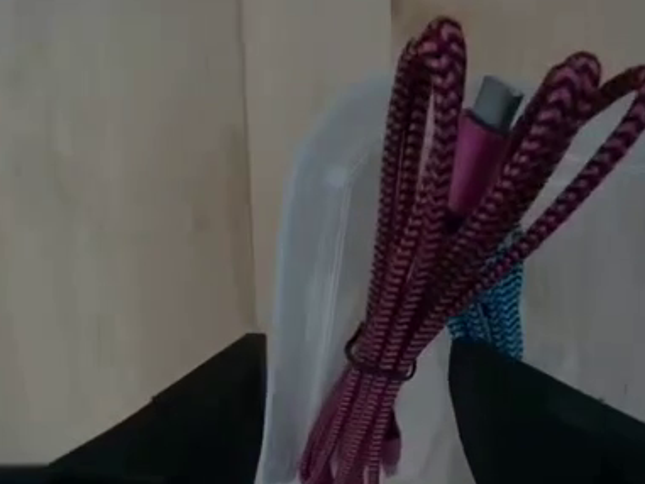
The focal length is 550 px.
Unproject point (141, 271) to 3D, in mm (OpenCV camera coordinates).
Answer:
(-64, 11, 194)

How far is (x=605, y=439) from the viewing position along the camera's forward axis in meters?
0.065

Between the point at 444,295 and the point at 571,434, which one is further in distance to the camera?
the point at 444,295

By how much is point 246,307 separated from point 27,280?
0.264 feet

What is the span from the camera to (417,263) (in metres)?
0.105

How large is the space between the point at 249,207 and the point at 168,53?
5.6 centimetres

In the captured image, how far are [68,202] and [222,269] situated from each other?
2.30 inches

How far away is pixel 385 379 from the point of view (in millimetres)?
114

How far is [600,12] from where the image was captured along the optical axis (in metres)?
0.173

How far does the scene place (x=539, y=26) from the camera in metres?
0.174

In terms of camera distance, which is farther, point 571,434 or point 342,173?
point 342,173

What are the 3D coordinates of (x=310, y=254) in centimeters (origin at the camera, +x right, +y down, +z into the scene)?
(-0.4, 0.5, 18.8)

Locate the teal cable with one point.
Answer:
(491, 307)

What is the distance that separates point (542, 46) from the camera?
0.575 feet

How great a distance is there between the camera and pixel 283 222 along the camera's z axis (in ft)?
0.618

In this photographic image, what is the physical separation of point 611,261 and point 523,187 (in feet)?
0.357

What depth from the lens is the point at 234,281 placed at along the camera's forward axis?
193 mm

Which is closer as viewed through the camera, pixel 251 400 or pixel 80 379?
pixel 251 400
